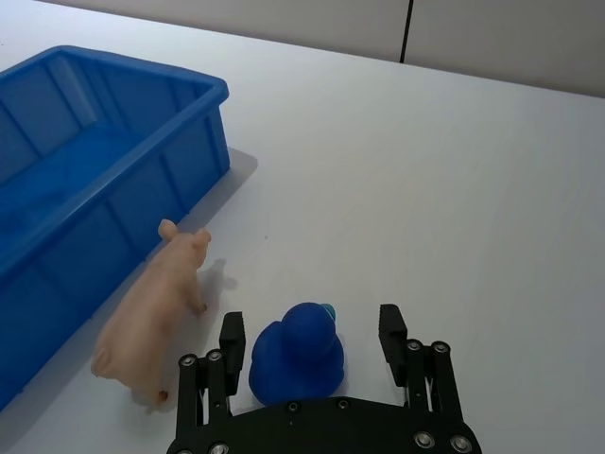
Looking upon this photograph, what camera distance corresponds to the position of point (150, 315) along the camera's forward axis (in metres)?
0.168

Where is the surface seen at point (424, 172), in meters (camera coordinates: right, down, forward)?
(0.100, -0.044, 0.298)

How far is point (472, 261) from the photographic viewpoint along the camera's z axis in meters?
0.237

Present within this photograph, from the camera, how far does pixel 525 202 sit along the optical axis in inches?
10.63

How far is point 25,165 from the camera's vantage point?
1.018 ft

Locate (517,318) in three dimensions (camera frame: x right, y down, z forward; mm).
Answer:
(123, 52, 210)

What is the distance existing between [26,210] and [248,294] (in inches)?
7.58

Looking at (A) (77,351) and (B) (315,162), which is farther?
(B) (315,162)

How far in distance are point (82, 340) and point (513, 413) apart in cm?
23.2

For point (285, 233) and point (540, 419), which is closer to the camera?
point (540, 419)

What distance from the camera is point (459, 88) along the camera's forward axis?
14.96 inches

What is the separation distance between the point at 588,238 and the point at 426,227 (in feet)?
0.343

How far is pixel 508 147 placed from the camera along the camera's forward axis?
12.38 inches

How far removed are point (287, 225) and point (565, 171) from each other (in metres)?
0.224

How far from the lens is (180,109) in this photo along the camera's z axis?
0.293m

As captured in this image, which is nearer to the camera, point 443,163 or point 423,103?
point 443,163

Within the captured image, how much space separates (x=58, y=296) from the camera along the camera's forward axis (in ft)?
0.636

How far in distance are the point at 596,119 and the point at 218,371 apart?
388 mm

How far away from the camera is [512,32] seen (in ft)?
1.194

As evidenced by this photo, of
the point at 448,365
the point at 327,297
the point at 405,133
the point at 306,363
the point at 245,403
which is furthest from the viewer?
the point at 405,133

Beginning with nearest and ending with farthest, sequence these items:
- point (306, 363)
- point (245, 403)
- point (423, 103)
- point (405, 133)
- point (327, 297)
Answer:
point (306, 363)
point (245, 403)
point (327, 297)
point (405, 133)
point (423, 103)

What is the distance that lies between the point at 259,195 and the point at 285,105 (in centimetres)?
13.2

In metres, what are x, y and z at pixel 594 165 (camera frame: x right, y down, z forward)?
(0.234, -0.049, 0.294)
